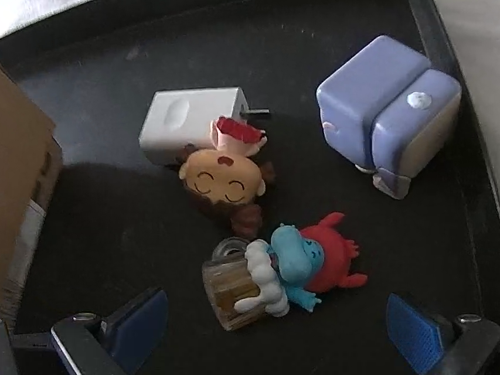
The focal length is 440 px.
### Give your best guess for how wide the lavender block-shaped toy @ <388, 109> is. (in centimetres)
roughly 5.3 centimetres

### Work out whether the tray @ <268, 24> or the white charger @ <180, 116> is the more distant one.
The tray, I'd say.

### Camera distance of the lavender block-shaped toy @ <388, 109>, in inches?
The camera is 6.3 inches from the lavender block-shaped toy @ <388, 109>.

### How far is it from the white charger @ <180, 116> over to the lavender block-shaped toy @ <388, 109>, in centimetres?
Estimated: 10.5 centimetres.

